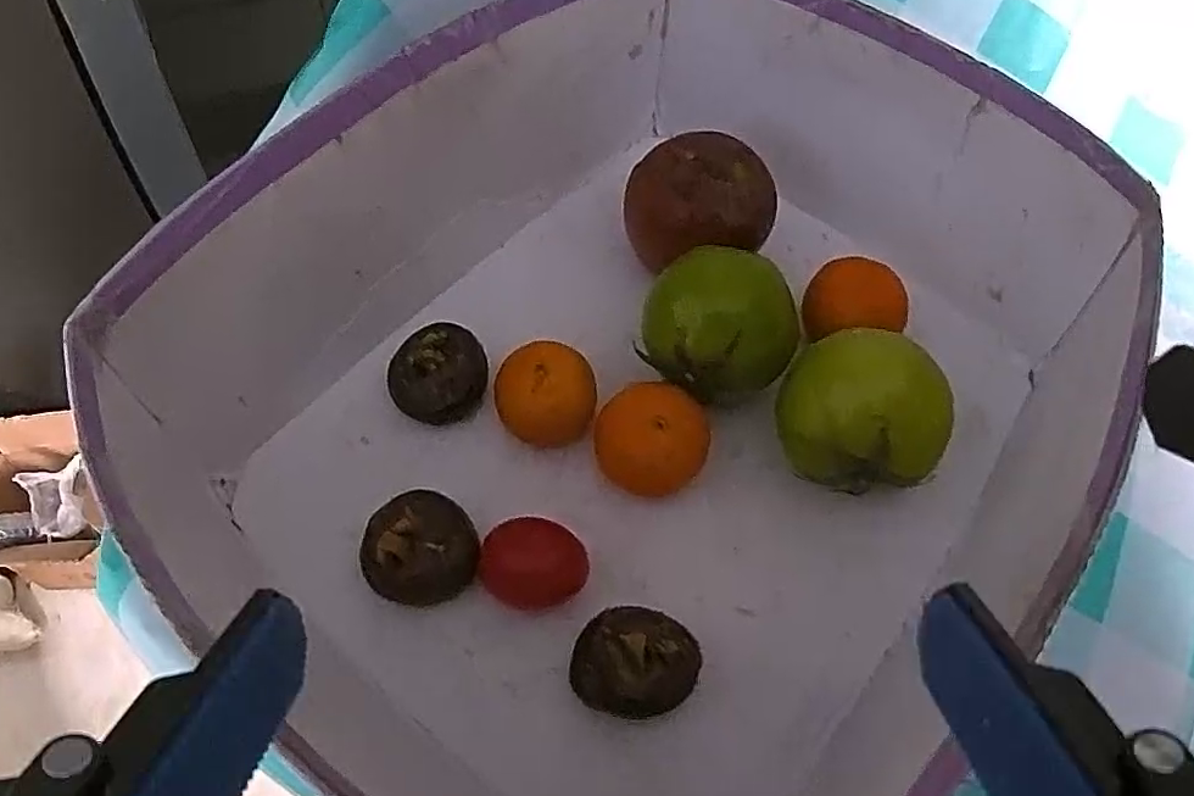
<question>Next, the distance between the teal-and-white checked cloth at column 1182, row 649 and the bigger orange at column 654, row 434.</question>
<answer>Approx. 0.256 m.</answer>
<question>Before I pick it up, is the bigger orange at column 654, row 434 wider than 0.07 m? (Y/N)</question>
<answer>N.</answer>
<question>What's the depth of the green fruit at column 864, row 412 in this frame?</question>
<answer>Approx. 0.241 m.</answer>
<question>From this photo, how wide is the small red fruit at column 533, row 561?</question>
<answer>Approx. 0.036 m.</answer>
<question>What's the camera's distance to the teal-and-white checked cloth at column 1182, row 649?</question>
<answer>Approx. 0.246 m.</answer>
